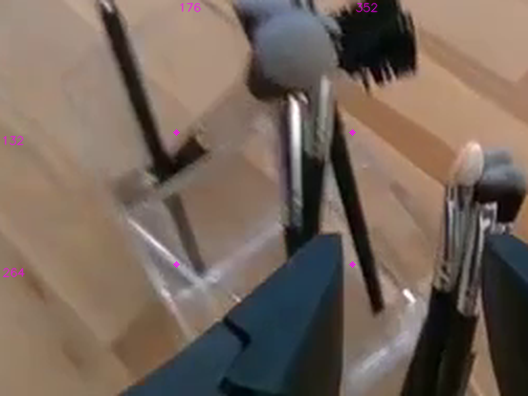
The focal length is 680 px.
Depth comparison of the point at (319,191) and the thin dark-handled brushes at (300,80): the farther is the point at (319,191).
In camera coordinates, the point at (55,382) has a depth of 27.0 cm.
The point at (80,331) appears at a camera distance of 27.5 cm.
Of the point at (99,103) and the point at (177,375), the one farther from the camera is the point at (99,103).
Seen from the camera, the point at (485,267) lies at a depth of 10.3 cm.
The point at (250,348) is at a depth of 6.9 cm.
